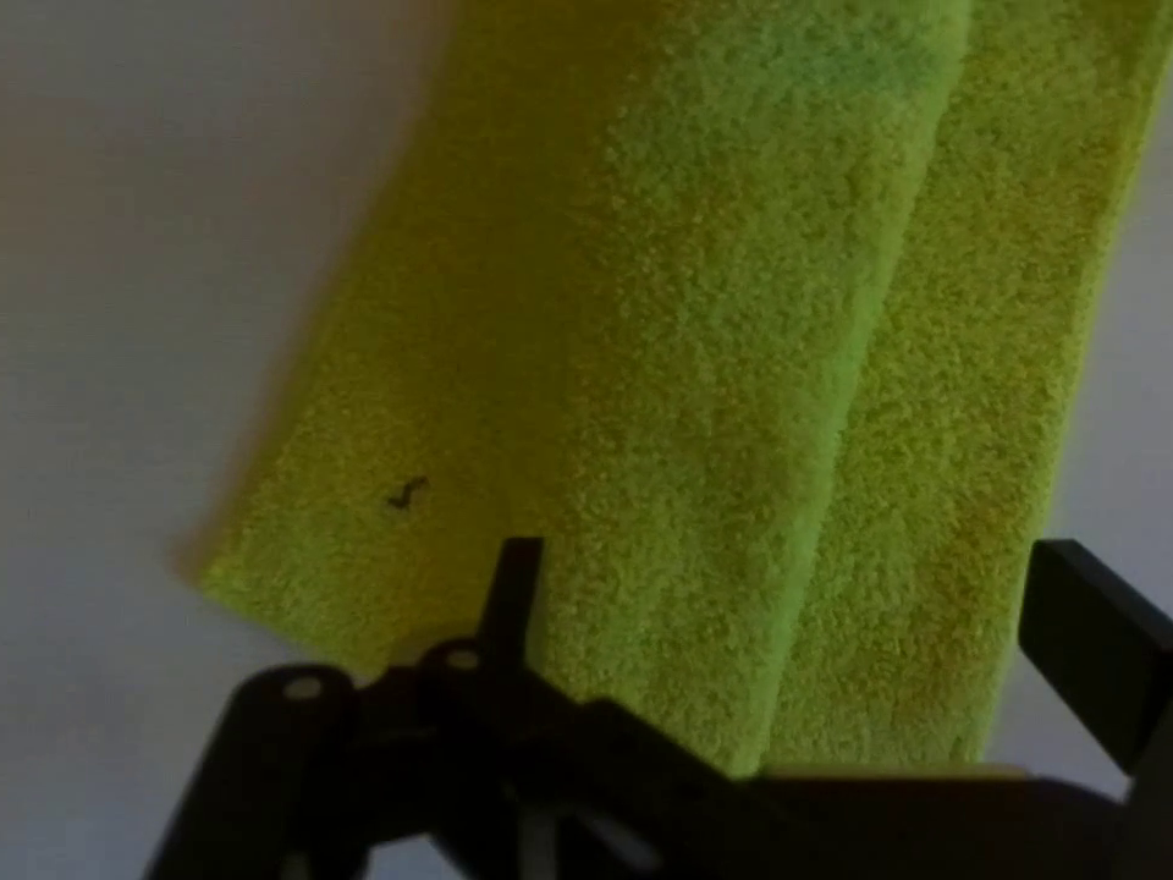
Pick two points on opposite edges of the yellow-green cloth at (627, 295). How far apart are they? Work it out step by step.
Actual size: about 15.7 cm
Edge pixels: (367, 224), (1064, 416)
Apparent size = sqrt((1064 - 367)^2 + (416 - 224)^2) = 723 px
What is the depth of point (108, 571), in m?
0.205
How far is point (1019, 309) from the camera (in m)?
0.193
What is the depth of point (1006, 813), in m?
0.090
